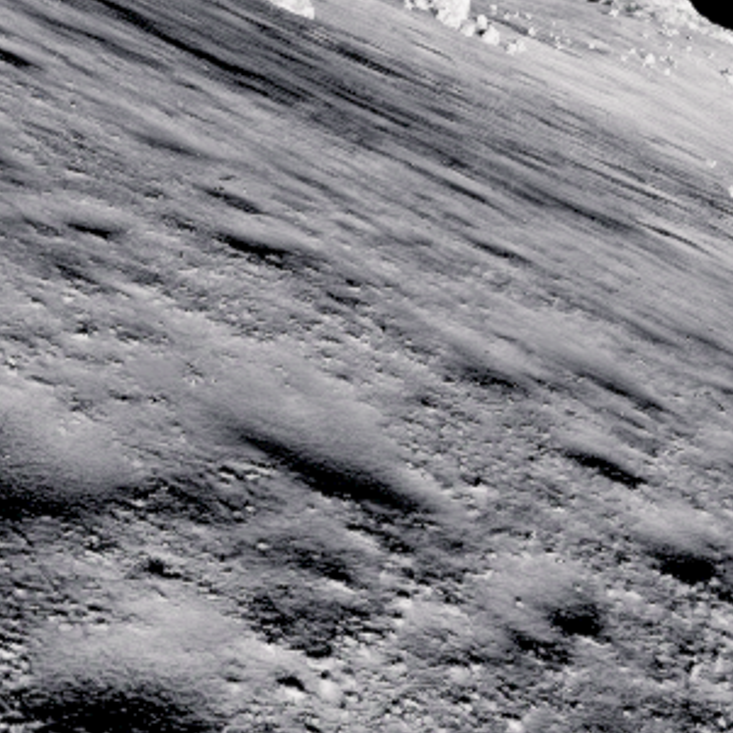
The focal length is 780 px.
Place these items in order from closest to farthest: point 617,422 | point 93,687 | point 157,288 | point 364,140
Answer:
point 93,687 < point 157,288 < point 617,422 < point 364,140

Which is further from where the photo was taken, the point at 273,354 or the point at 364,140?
the point at 364,140

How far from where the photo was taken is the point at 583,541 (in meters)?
4.49

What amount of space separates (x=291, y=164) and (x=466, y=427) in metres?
5.31

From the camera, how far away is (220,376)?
4.53m

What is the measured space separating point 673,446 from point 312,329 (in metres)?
3.22

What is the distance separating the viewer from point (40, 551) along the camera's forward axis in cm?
281

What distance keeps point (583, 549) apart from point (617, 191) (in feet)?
58.5

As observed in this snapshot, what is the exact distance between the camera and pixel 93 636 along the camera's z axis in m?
2.55

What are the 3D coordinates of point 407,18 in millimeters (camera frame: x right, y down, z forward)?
(1671, -13657, 35134)

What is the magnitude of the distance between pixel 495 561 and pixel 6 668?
2.43 meters

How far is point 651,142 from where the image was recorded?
108 ft

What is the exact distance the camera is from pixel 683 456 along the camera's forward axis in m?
6.42

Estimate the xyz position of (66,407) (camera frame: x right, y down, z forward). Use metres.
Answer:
(-1.41, 0.22, 3.68)

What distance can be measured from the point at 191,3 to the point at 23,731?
17.9 meters

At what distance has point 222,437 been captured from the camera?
13.1 ft

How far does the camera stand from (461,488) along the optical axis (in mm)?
4479

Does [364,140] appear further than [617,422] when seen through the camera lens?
Yes

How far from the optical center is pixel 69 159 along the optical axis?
6696 mm

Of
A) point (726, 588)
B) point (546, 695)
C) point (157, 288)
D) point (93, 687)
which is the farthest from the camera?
point (157, 288)

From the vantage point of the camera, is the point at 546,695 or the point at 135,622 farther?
the point at 546,695

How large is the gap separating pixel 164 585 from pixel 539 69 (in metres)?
37.7

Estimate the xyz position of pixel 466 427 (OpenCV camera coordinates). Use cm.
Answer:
(67, 44, 524)
